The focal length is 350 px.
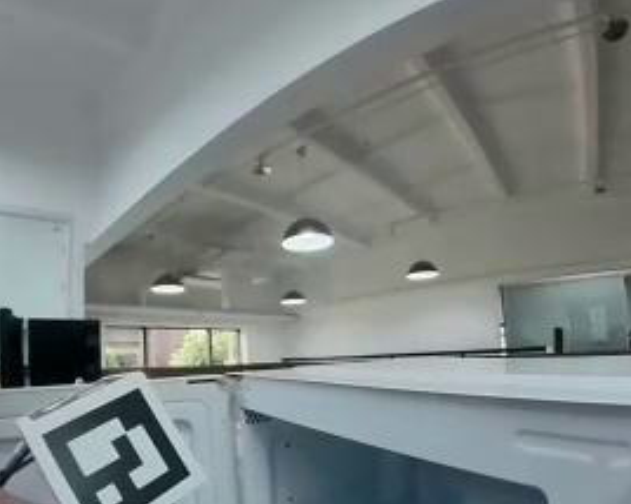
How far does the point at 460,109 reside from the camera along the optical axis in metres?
3.894

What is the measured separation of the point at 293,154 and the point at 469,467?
13.368 ft

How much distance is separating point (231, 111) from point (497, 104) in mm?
3270

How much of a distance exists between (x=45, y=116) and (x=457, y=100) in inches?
158.73

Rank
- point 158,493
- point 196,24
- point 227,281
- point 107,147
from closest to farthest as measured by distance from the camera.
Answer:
point 158,493 < point 196,24 < point 107,147 < point 227,281

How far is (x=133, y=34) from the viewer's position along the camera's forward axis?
2.529 meters

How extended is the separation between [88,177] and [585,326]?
245.92 inches

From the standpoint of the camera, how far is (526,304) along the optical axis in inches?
195.44

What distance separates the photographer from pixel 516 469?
0.108 m

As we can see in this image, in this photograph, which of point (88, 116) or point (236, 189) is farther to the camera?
point (236, 189)

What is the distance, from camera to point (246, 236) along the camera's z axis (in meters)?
5.233

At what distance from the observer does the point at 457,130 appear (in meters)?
4.149

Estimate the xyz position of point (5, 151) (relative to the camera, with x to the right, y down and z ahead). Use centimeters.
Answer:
(-257.5, -101.6, 243.4)

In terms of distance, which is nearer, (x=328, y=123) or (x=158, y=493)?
(x=158, y=493)

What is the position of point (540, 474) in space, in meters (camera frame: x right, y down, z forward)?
(0.081, 0.071, 0.100)

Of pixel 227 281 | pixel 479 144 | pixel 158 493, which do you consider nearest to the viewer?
pixel 158 493

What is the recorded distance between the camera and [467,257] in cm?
529.1

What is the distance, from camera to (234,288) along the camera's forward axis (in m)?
5.145

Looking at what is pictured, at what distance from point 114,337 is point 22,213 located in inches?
92.88

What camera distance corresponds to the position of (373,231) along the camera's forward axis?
5.743 m

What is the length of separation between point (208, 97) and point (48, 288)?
2.082 meters

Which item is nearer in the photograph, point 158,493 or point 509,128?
point 158,493

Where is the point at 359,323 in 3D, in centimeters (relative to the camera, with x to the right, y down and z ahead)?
(71.0, 112.3, 562.3)
